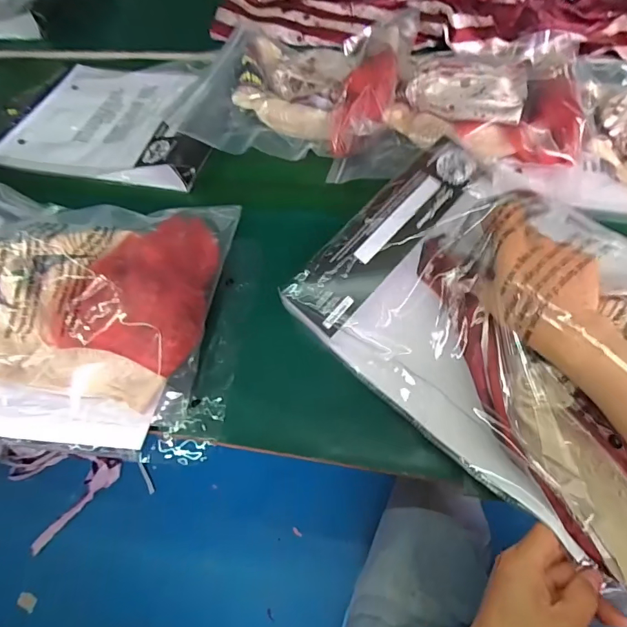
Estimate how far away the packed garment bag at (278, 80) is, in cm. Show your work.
Endpoints: (170, 112), (394, 100)
Physical size ~ 36.1 cm
Size in pixels = sqrt((394 - 170)**2 + (112 - 100)**2) = 224 px
Focal length ~ 420 px
Depth = focal length * physical size / size in pixels = 420 * 36.1 / 224 = 67.7 cm
